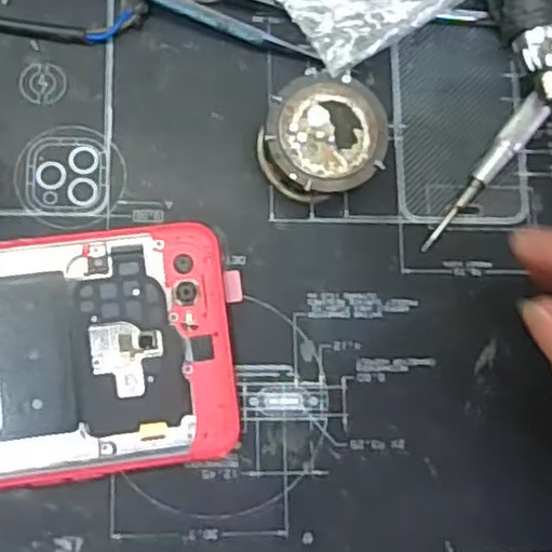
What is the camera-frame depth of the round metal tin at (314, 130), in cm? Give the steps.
Opposite edges: (257, 137), (389, 137)
Physical size across the line of sight ≈ 4.4 cm
Size in pixels = 389 − 257 = 132 px
Focal length ≈ 740 px
Distance from the camera = focal length × physical size / size in pixels = 740 × 4.4 / 132 = 24.7 cm
